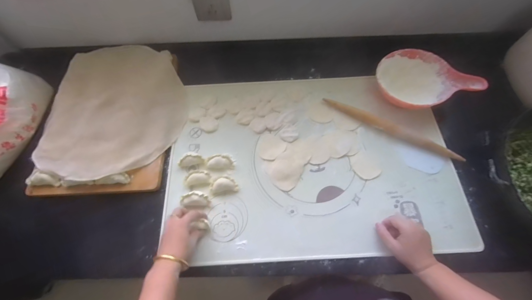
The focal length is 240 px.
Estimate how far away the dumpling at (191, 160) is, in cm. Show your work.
Opposite edges: (178, 164), (204, 158)
Physical size ≈ 6.1 cm
Size in pixels = √((204 - 178)² + (164 - 158)²) = 27 px
Depth = focal length · physical size / size in pixels = 240 · 6.1 / 27 = 54.2 cm
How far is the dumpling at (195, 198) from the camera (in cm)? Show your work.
Opposite edges: (180, 200), (210, 200)
Physical size ≈ 6.5 cm
Size in pixels = 210 - 180 = 30 px
Depth = focal length · physical size / size in pixels = 240 · 6.5 / 30 = 52.0 cm
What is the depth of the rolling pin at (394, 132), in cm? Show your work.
Opposite edges: (323, 98), (463, 160)
Physical size ≈ 36.0 cm
Size in pixels = √((463 - 323)² + (160 - 98)²) = 153 px
Depth = focal length · physical size / size in pixels = 240 · 36.0 / 153 = 56.5 cm
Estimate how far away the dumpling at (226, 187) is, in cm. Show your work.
Opposite edges: (210, 190), (238, 185)
Physical size ≈ 6.2 cm
Size in pixels = √((238 - 210)² + (190 - 185)²) = 28 px
Depth = focal length · physical size / size in pixels = 240 · 6.2 / 28 = 53.1 cm
